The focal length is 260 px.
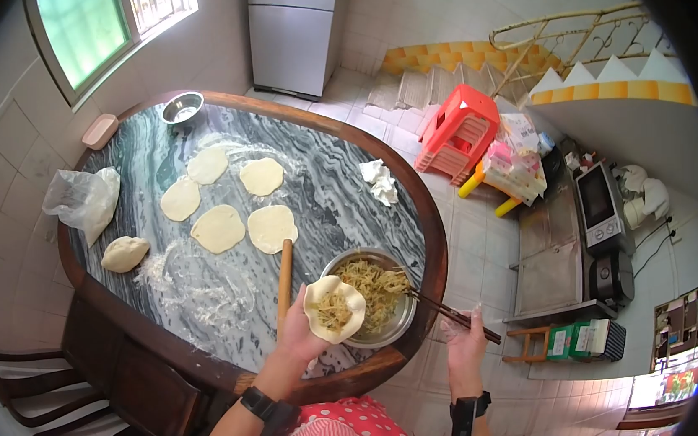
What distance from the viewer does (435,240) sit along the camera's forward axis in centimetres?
67.6

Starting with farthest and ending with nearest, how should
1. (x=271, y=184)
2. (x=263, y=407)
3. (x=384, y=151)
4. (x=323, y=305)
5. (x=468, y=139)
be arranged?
(x=468, y=139) → (x=384, y=151) → (x=271, y=184) → (x=323, y=305) → (x=263, y=407)

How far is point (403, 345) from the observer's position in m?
0.542

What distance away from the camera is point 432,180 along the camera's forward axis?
194.8 cm

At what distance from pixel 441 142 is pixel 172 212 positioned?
61.08 inches

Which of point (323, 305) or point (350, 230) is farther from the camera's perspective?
point (350, 230)

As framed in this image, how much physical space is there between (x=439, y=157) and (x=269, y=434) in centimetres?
179.1

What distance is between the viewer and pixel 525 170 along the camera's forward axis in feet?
4.416

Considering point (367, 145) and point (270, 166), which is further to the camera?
point (367, 145)

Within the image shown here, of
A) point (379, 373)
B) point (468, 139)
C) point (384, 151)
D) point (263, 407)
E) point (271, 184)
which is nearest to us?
point (263, 407)

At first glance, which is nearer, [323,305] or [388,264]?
[323,305]

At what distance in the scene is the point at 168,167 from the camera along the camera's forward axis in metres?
0.622

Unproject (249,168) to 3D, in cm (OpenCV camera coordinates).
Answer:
(-26.7, -13.8, 65.5)

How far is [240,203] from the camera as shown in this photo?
0.609 metres

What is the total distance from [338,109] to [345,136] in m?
1.396

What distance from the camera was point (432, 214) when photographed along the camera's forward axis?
71.3cm

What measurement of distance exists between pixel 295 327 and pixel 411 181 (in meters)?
0.540

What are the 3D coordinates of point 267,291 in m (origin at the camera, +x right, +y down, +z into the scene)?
(-0.179, 0.160, 0.533)

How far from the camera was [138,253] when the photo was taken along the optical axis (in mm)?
474

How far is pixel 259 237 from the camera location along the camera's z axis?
1.904ft

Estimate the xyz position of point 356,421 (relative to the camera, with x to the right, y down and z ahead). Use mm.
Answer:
(18, 316, 310)

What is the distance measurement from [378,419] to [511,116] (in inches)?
69.84

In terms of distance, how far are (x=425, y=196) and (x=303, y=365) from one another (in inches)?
22.51
